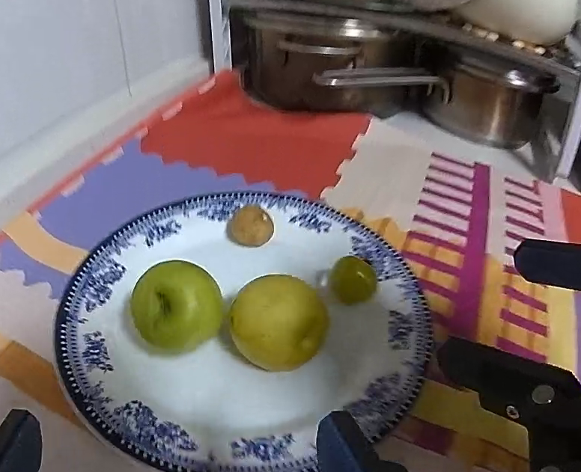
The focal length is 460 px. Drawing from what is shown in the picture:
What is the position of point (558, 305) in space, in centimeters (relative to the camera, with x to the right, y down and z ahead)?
(20.3, 4.2, 29.7)

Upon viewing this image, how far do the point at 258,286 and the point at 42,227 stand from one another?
193mm

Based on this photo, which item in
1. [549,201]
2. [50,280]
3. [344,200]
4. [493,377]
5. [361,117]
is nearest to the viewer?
[493,377]

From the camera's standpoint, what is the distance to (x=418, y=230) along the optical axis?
0.349 meters

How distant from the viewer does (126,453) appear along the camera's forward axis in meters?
0.180

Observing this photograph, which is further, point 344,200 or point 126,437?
point 344,200

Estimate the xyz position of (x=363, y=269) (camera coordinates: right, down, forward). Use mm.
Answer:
(43, 19, 267)

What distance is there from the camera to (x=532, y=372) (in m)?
0.119

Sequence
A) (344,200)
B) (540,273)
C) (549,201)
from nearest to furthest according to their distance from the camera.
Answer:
(540,273) → (344,200) → (549,201)

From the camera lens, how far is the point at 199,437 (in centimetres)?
19.7

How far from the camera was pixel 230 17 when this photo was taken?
0.469m

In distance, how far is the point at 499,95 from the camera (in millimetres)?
445

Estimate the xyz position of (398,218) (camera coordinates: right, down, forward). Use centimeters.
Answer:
(8.6, -1.5, 35.9)

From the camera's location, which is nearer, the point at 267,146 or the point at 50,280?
the point at 50,280

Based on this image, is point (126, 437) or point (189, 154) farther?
point (189, 154)

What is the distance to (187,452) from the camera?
0.188m

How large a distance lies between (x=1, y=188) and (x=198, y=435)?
0.238 m

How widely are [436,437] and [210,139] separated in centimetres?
33.0

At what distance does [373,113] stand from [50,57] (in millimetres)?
328

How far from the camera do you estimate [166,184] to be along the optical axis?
37.2 centimetres

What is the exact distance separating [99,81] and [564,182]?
0.479 m

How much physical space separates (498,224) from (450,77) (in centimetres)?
18.4

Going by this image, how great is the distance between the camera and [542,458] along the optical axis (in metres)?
0.095
